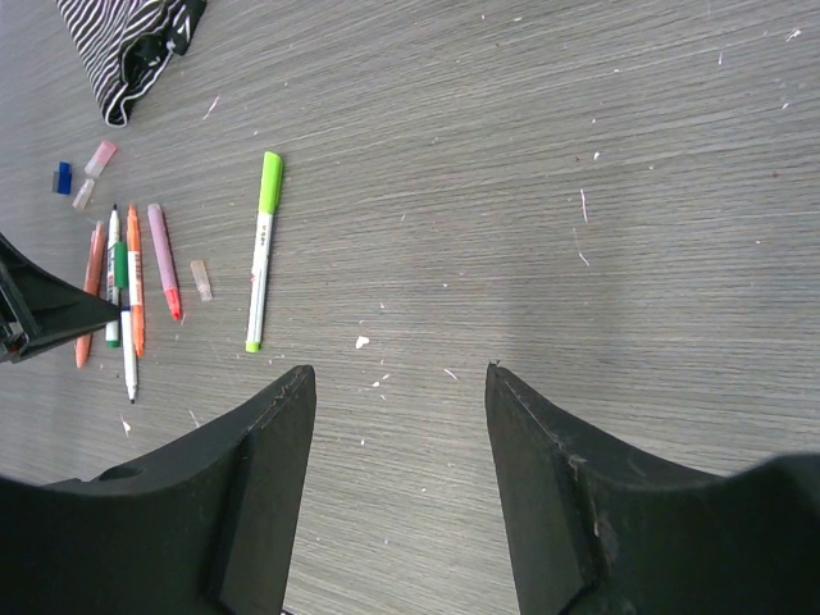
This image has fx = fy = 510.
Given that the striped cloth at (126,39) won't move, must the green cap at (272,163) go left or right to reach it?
left
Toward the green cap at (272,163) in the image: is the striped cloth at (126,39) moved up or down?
down
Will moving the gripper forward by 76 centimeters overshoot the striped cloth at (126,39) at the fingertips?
yes
